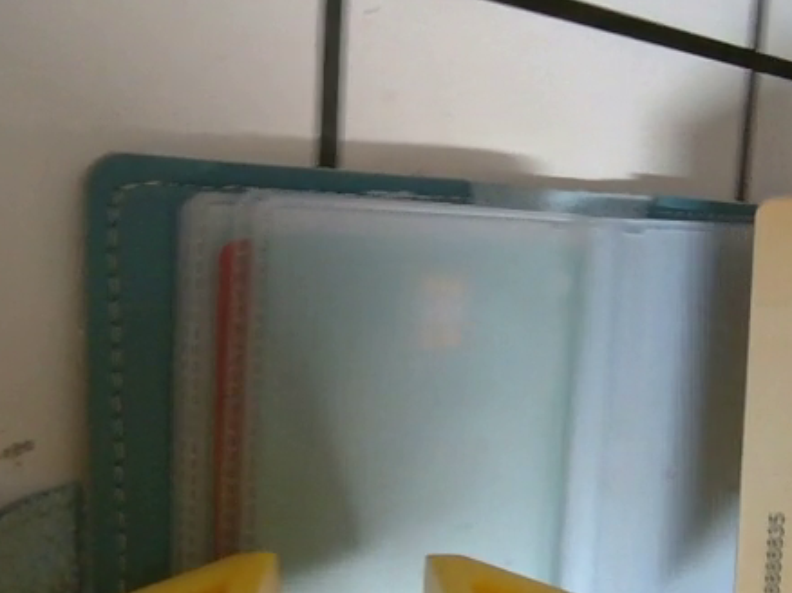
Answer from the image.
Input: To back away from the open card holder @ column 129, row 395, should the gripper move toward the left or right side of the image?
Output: right
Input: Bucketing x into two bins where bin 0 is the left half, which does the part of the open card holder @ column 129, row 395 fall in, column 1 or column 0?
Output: column 0
